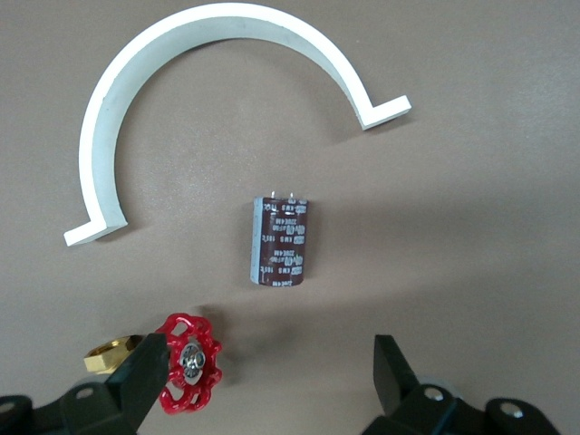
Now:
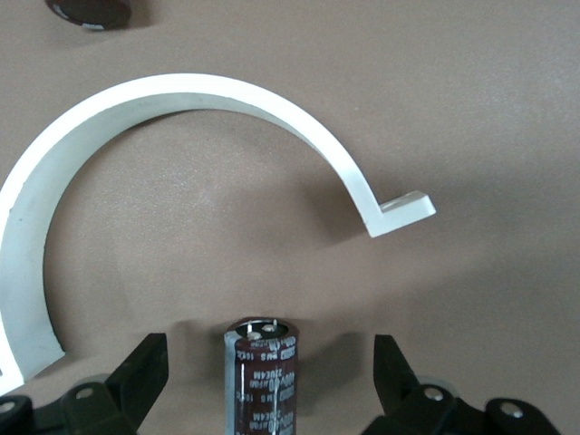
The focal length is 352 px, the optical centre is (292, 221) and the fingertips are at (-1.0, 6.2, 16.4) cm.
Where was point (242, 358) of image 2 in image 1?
[268, 209]
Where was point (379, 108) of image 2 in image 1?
[375, 42]
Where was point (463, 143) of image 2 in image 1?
[436, 68]
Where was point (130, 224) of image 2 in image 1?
[183, 124]
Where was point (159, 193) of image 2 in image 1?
[206, 101]
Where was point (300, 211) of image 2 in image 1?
[313, 119]
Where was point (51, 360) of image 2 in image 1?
[120, 224]
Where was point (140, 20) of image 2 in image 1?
out of view
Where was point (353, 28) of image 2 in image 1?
out of view
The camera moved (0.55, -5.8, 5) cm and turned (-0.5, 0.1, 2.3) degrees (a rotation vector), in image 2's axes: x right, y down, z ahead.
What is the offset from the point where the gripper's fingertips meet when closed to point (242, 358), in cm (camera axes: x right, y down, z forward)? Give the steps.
Match in image 1: (268, 209)
Lens distortion: small
Without the rotation = (268, 209) rotated by (0.5, -0.1, -2.3) degrees = (267, 207)
Parallax in y = 207 − 358 = -151 px
Pixels from centre = 207 − 221 = -14 px
Depth = (focal length × move down − pixels from centre × move ahead) ÷ parallax = (352 × (-5.8) − (-14) × 5) ÷ (-151) = (-2041.6 − (-70)) ÷ (-151) = -1971.6 ÷ (-151) = 13.1 cm
Right of the camera = (x − centre x) × depth ÷ focal length = (242 − 292) × 13.1 ÷ 352 = -1.9 cm
Down from the camera = (y − centre y) × depth ÷ focal length = (358 − 221) × 13.1 ÷ 352 = 5.1 cm
Offset = (right, down, depth) − fingertips = (-1.9, 5.1, 13.1) − (-1.0, 6.2, 16.4) = (-0.9, -1.1, -3.3) cm
Would closing now pinch that exact spot? maybe
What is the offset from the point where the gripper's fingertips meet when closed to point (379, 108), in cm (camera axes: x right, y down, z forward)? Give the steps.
Match in image 1: (375, 42)
Lens distortion: small
Without the rotation = (375, 42) rotated by (0.5, -0.1, -2.3) degrees = (367, 35)
Parallax in y = 35 − 108 = -73 px
Pixels from centre = 35 − 221 = -186 px
Depth = (focal length × move down − pixels from centre × move ahead) ÷ parallax = (352 × (-5.8) − (-186) × 5) ÷ (-73) = (-2041.6 − (-930)) ÷ (-73) = -1111.6 ÷ (-73) = 15.2 cm
Right of the camera = (x − centre x) × depth ÷ focal length = (379 − 292) × 15.2 ÷ 352 = 3.8 cm
Down from the camera = (y − centre y) × depth ÷ focal length = (108 − 221) × 15.2 ÷ 352 = -4.9 cm
Offset = (right, down, depth) − fingertips = (3.8, -4.9, 15.2) − (-1.0, 6.2, 16.4) = (4.8, -11.1, -1.2) cm
Would closing now pinch that exact spot? no
